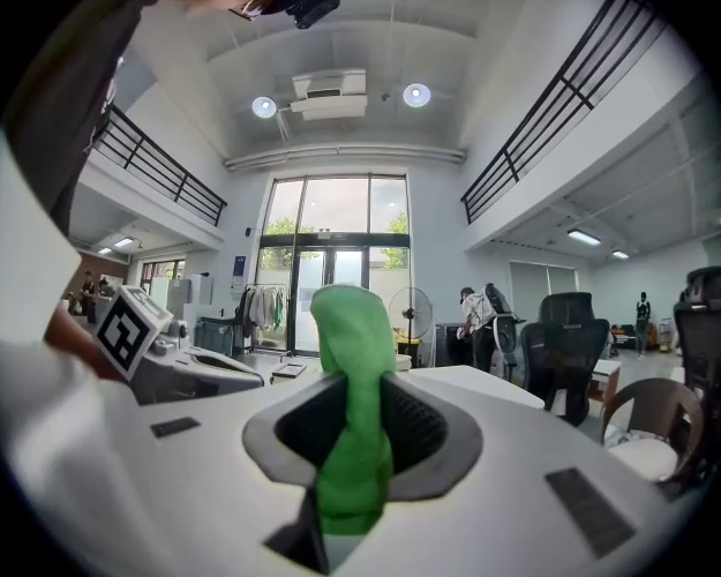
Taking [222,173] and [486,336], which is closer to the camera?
[486,336]

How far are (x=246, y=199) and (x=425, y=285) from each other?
484.6 centimetres

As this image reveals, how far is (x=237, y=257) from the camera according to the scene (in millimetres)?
3555

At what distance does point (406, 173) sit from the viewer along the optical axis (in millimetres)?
3850

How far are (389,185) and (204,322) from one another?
17.510ft

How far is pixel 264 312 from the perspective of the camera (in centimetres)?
317.1

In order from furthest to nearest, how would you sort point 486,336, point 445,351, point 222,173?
point 222,173
point 445,351
point 486,336

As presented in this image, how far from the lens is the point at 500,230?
2387mm

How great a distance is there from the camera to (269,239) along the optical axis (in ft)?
12.664

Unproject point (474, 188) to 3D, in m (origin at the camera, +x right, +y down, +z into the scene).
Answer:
(2.528, -2.214, 3.107)

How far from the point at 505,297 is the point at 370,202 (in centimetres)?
391.0

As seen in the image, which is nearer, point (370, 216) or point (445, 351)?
point (445, 351)

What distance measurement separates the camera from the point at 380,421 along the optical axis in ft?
0.326

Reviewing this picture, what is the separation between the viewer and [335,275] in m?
3.777

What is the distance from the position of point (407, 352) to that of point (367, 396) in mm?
3036

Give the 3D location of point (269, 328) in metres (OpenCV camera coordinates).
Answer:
(-2.072, 0.910, 3.668)

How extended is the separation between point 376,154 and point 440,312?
403.9 centimetres

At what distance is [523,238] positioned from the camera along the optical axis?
2.981m

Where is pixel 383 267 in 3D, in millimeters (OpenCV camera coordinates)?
(509, -470, 3782)

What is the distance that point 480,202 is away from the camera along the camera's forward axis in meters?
3.046

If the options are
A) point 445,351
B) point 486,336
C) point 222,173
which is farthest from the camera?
point 222,173

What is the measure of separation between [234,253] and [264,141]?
332.1 centimetres
